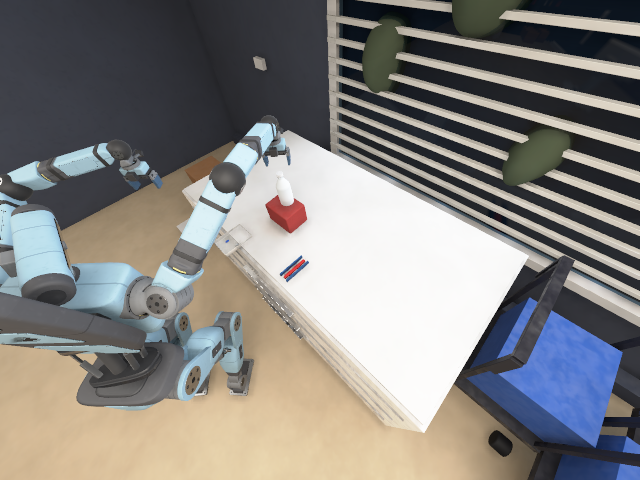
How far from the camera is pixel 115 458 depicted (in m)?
1.499

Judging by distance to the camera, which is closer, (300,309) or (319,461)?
(300,309)

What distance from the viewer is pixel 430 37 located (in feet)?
3.643

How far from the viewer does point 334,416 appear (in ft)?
5.107

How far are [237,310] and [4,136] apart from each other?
2.458 metres

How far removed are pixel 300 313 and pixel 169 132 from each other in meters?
2.927

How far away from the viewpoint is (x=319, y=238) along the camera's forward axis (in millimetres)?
1336

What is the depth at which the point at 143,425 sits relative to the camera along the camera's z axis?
1.589m

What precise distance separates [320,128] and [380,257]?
146.0 cm

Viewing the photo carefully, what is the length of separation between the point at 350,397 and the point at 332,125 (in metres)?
1.984

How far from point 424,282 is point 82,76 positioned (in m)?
3.274

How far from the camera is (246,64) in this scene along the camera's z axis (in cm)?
236.7

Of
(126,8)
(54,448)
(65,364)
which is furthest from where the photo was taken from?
(126,8)

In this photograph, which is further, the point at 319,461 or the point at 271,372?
the point at 271,372

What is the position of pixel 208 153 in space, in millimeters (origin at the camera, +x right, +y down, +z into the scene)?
(-1559, -1209, 3386)

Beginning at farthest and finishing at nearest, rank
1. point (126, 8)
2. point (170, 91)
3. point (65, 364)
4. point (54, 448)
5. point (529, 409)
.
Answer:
point (170, 91) → point (126, 8) → point (65, 364) → point (54, 448) → point (529, 409)

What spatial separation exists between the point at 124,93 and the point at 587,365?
397.2cm

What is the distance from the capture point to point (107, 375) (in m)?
0.908

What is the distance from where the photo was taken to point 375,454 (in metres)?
1.438

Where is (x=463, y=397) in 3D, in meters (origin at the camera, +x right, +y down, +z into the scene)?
(0.933, 1.024, 1.575)

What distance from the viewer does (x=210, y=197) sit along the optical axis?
2.259 feet

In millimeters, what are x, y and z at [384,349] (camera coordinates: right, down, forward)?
(263, 446, 986)
